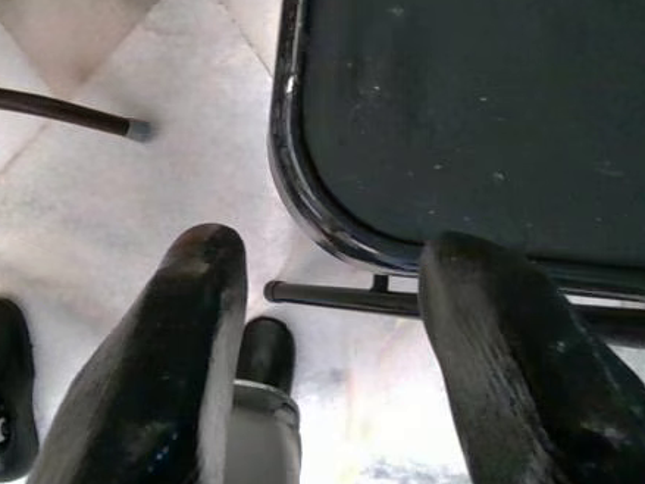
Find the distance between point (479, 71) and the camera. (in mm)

253 mm or so.

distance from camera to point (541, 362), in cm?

Close to 6.6 cm.

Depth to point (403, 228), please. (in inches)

About 9.8 in.

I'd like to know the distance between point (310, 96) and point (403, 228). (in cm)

6.9 cm

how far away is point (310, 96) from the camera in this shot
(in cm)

That's 25.4 cm.

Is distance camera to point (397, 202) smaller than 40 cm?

Yes.

